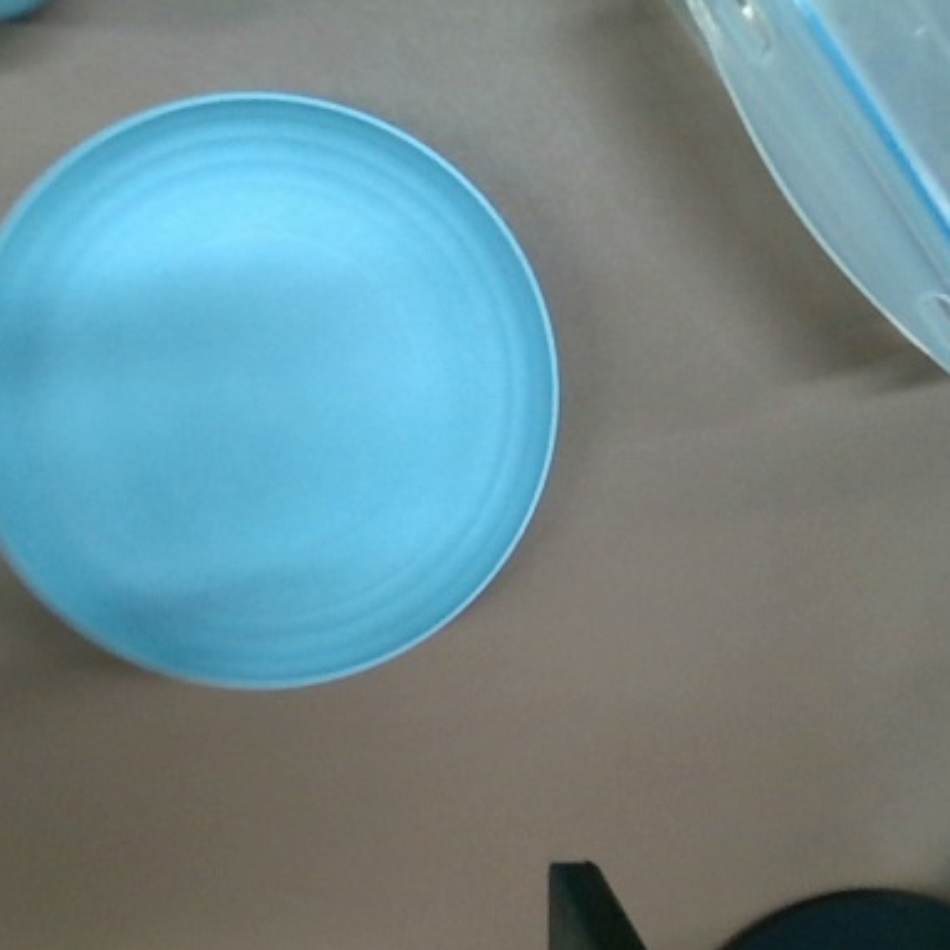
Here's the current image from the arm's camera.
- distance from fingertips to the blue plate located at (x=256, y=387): 0.203 m
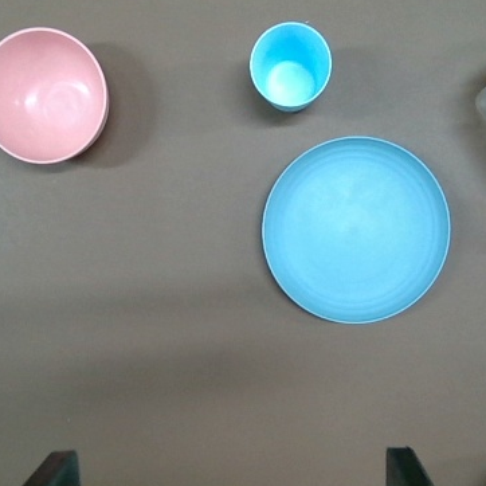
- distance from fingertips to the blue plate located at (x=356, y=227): 0.431 m
